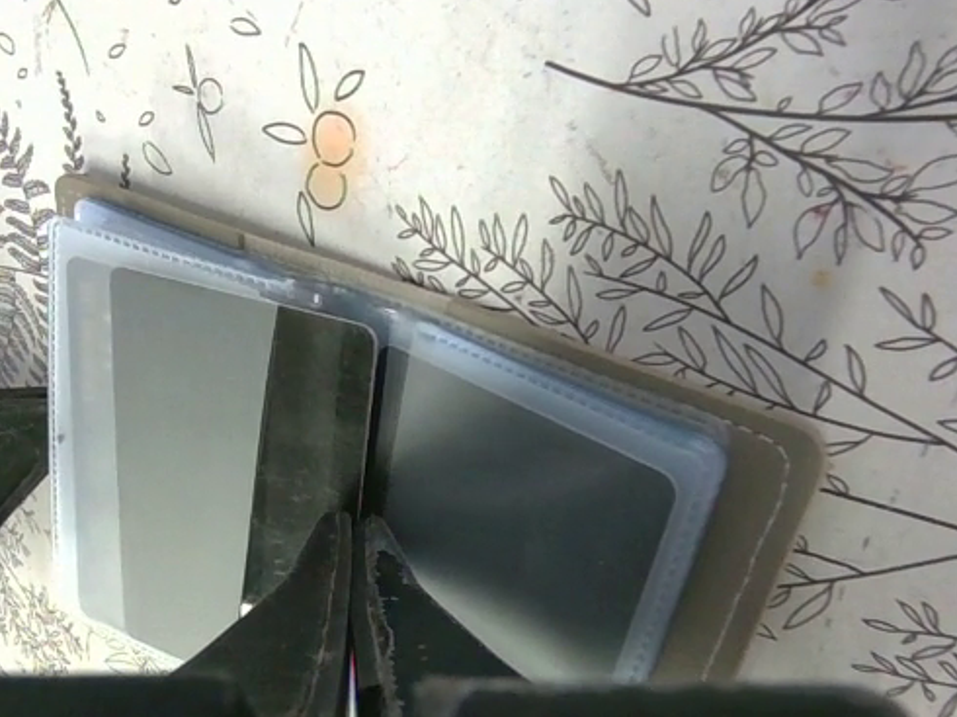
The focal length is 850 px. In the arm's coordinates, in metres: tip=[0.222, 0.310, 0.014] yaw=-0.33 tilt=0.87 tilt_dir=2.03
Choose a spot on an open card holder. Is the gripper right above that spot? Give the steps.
Open card holder: pixel (758, 532)
Where the gripper would land: (388, 520)
Error right in the picture ≈ 0.063 m
Error up in the picture ≈ 0.015 m
Picture right, in the arm's axes = (cos(yaw), sin(yaw)) = (cos(-0.33), sin(-0.33)) = (0.946, -0.324)
Picture up, in the arm's axes = (-sin(yaw), cos(yaw)) = (0.324, 0.946)
Move = error right * picture right + error up * picture up = 0.063 * (0.946, -0.324) + 0.015 * (0.324, 0.946) = (0.064, -0.006) m
New position = tip + move = (0.222, 0.310) + (0.064, -0.006) = (0.286, 0.304) m
Distance to move = sqrt(0.064^2 + (-0.006)^2) = 0.064 m
Lined up (within 0.02 m)? 0.064 >= 0.02, so no
